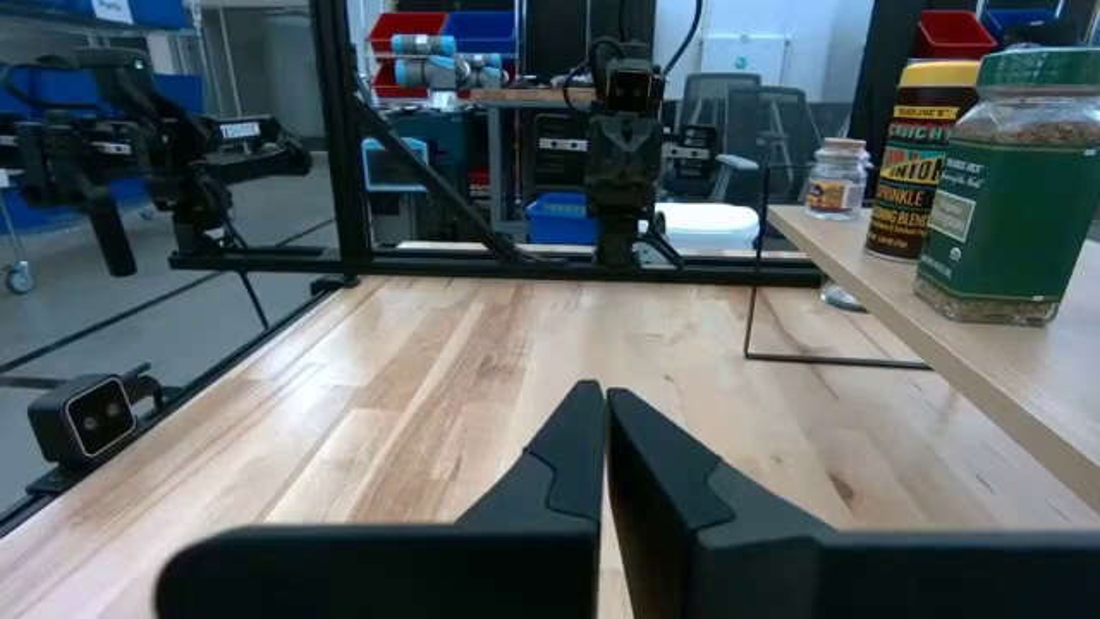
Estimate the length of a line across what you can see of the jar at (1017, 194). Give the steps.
Physical span ~ 10.6 cm
Endpoints: (982, 321), (1059, 48)
Apparent span = sqrt((1059 - 982)**2 + (321 - 48)**2) = 284 px
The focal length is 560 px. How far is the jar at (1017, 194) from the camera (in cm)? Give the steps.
Depth = focal length * physical span / apparent span = 560 * 10.6 / 284 = 20.9 cm
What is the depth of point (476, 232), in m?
0.755
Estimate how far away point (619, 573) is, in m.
0.296
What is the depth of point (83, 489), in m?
0.357
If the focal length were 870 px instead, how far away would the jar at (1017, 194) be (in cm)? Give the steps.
Depth = focal length * physical span / apparent span = 870 * 10.6 / 284 = 32.5 cm
